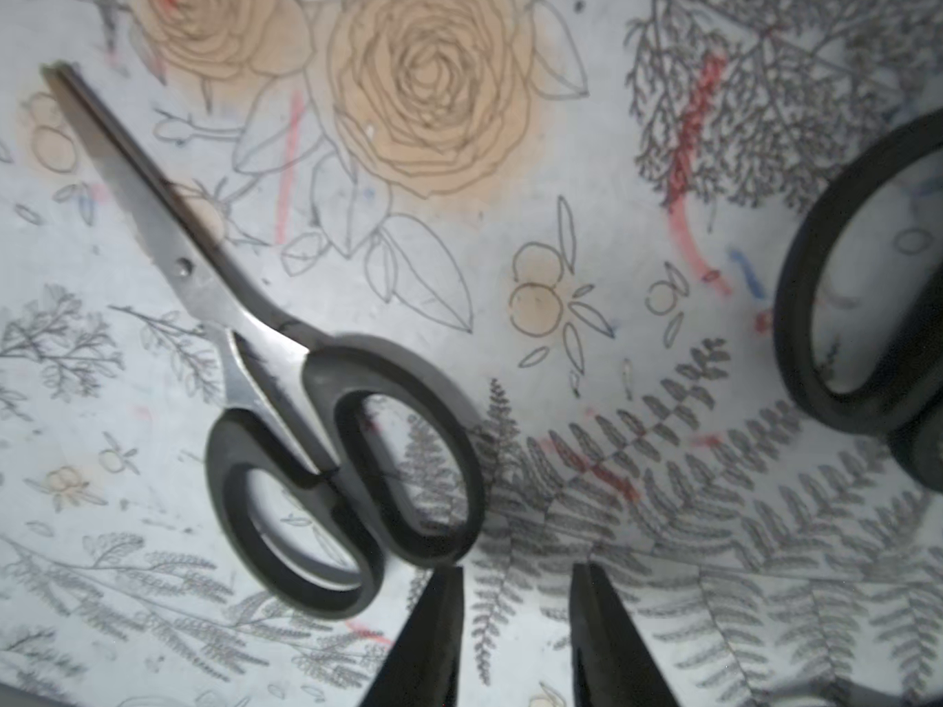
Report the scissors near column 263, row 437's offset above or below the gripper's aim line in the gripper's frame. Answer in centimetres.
Move 2.3cm up.
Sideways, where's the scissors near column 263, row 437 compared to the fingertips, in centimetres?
Roughly 5.6cm to the left.
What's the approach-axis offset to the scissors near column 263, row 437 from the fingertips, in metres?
About 0.017m, forward only.
